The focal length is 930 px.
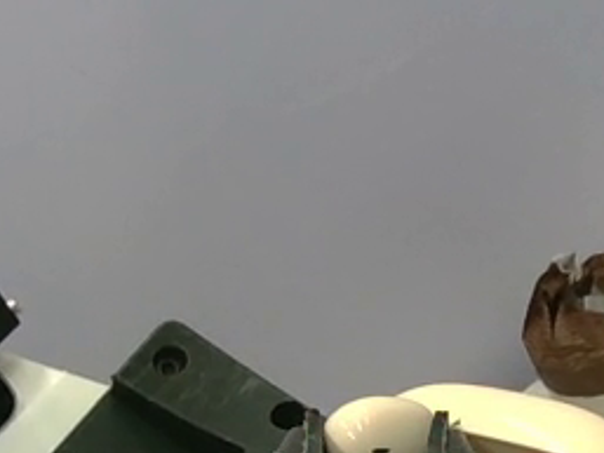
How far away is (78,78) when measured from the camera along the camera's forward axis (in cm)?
69.0

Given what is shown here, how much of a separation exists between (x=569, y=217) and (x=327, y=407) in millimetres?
280

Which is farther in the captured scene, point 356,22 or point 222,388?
point 356,22

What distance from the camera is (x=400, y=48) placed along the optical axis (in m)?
0.76

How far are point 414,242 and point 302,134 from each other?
0.443ft

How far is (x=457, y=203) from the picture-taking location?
793 millimetres

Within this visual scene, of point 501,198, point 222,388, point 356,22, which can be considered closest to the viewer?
point 222,388

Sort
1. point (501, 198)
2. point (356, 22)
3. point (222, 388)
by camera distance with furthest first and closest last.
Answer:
point (501, 198) → point (356, 22) → point (222, 388)

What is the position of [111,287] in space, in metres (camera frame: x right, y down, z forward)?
(-0.142, 0.048, 0.721)

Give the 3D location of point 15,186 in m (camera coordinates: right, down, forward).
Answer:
(-0.200, -0.026, 0.690)

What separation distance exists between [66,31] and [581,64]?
0.42 metres

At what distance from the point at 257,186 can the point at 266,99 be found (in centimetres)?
6.7

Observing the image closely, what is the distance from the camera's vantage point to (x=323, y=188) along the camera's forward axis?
2.480 ft

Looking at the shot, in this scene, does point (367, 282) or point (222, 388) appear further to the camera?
point (367, 282)

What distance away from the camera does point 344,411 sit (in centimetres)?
13.9

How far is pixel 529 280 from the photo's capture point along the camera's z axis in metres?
0.83

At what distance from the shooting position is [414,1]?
2.470 ft

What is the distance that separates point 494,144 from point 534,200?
0.07m

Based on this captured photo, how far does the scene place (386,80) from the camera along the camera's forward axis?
2.481 ft

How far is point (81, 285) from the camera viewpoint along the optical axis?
0.71 m

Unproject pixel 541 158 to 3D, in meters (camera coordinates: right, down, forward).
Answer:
(0.213, -0.060, 0.811)

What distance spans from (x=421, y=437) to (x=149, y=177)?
0.60 m

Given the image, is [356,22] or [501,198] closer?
[356,22]
